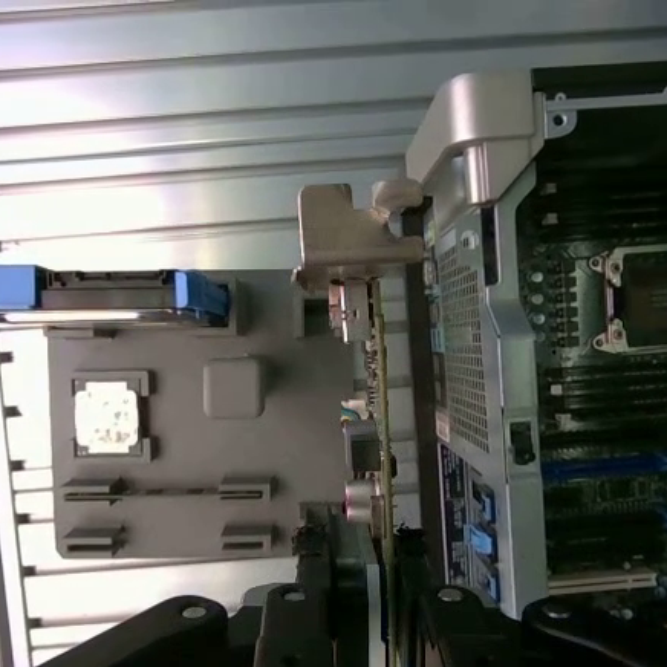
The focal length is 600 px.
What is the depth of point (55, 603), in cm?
45.1
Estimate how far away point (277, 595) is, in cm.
11.0
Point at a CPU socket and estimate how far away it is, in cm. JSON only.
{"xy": [660, 286], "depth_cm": 42.1}
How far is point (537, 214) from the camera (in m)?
0.41
